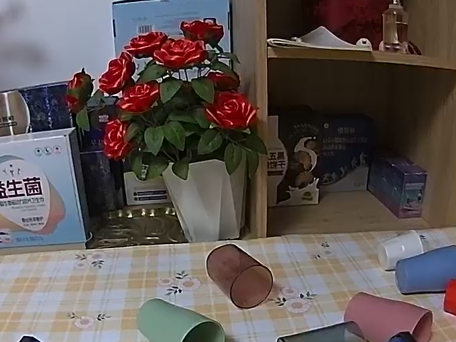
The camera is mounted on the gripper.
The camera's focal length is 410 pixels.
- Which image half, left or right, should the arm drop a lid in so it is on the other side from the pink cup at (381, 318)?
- Left.
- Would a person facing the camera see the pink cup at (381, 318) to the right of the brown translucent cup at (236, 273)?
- No.
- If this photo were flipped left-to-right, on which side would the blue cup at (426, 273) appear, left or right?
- Left.
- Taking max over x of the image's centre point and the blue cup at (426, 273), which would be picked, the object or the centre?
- The object.
